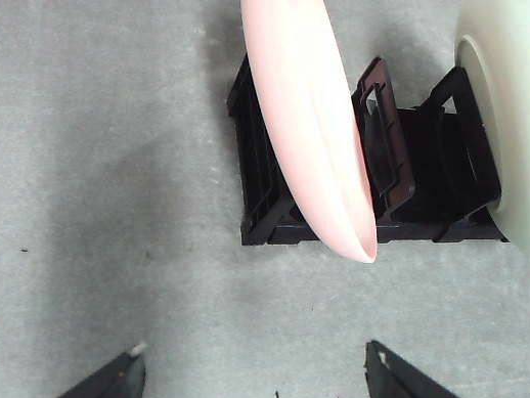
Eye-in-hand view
### Are the gripper fingertips closer than 28 inches to the black rack seen at (434, 179)? Answer yes or no.
yes

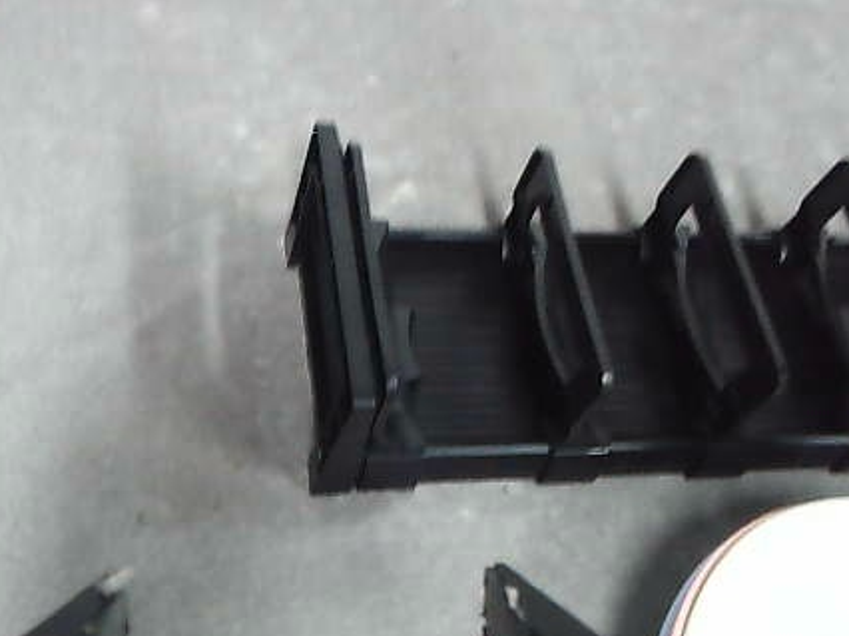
### Are the gripper fingertips closer than 20 inches to the black rack seen at (539, 349)? Answer yes or no.
yes

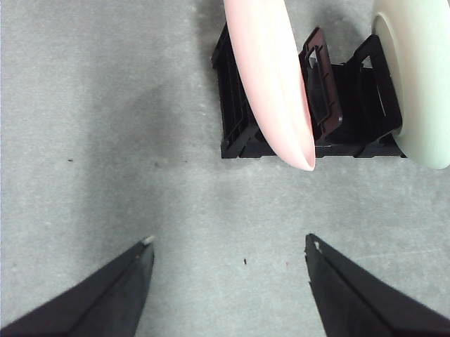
### Are the gripper fingertips closer than 5.5 inches to the black rack seen at (352, 97)? Answer yes or no.
no

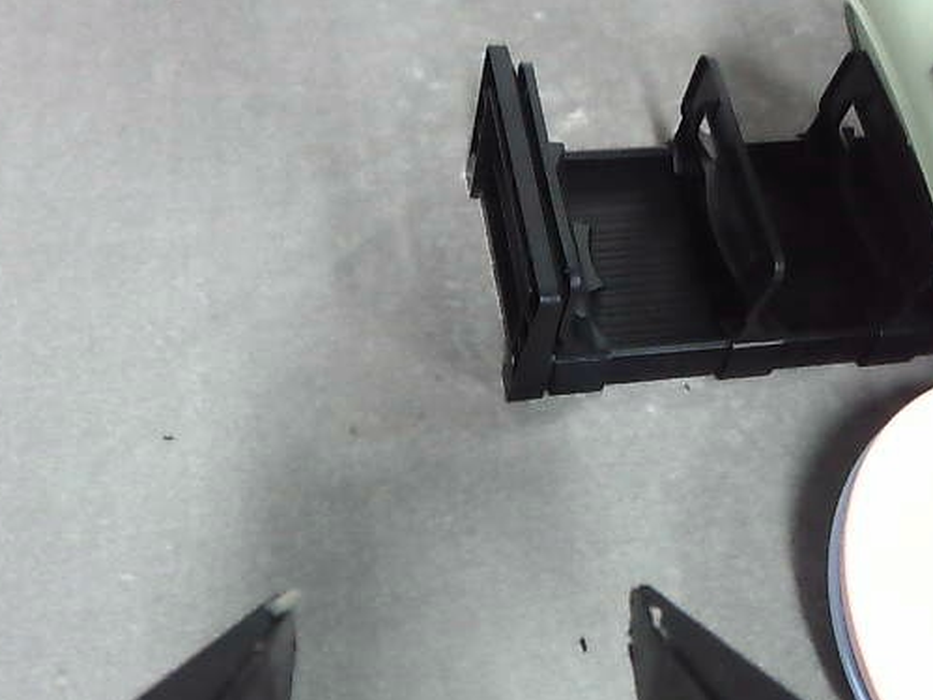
### Are the gripper fingertips closer than 18 inches to the black rack seen at (718, 253)? Answer yes or no.
yes

